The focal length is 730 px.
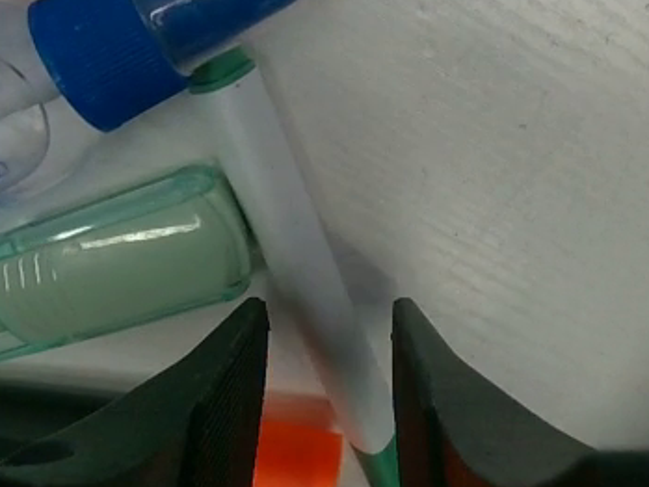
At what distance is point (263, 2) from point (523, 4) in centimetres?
5.1

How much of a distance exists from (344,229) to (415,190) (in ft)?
0.054

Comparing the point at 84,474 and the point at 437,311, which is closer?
the point at 84,474

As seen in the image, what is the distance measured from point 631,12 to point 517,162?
0.035 m

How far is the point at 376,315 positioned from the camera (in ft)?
0.514

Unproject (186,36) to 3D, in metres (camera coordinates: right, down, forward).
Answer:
(-0.021, -0.031, 0.111)

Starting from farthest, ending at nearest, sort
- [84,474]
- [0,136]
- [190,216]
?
[190,216] > [0,136] > [84,474]

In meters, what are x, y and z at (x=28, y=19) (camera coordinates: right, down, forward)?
(-0.044, -0.034, 0.110)

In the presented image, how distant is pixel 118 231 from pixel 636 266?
0.107 metres

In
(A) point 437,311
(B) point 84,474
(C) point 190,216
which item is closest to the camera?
(B) point 84,474

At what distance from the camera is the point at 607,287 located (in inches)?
6.11

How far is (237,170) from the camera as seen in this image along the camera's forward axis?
0.439ft

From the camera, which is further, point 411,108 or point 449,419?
point 411,108

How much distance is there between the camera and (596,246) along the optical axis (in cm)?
15.1

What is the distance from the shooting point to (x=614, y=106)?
0.457 ft

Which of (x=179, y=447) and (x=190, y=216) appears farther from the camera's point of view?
(x=190, y=216)

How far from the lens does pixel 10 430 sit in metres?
0.151

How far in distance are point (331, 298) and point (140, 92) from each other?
5.7cm

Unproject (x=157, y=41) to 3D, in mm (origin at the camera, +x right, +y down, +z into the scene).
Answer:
(-25, -30, 109)

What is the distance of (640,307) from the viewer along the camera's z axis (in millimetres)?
157

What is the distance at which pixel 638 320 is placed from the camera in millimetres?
159

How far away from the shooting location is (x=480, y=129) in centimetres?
14.1

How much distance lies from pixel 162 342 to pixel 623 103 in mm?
107
